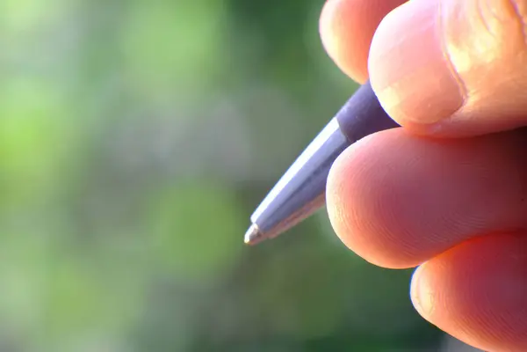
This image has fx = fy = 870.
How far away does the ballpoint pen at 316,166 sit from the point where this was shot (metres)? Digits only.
0.108
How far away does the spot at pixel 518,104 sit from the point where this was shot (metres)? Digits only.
0.093
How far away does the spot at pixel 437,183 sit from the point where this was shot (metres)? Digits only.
0.103
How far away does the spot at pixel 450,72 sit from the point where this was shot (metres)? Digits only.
0.092
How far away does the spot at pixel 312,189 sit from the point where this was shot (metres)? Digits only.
0.108
